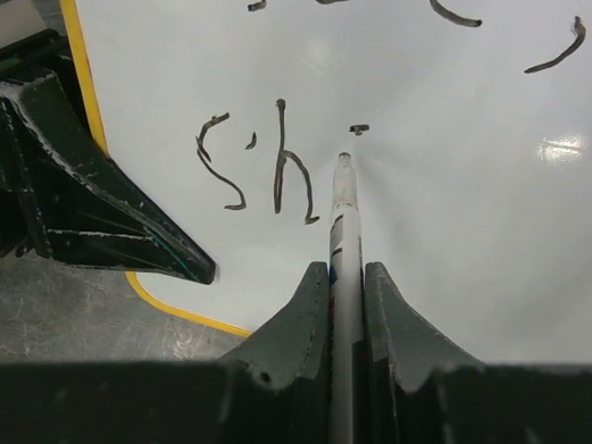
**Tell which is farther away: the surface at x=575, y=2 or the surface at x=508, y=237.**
The surface at x=508, y=237 is deeper.

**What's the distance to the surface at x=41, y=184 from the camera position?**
The depth is 23.1 centimetres.

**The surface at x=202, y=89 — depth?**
Approximately 19.5 centimetres.

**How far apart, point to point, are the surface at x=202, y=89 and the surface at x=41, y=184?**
The distance is about 9.1 centimetres.

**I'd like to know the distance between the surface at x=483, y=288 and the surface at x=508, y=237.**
3.1 centimetres

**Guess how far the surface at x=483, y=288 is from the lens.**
Somewhere near 21.0 centimetres.

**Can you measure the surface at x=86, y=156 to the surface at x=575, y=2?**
My estimate is 19.7 centimetres.

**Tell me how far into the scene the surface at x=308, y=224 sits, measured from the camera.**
The surface at x=308, y=224 sits about 22.1 centimetres away.

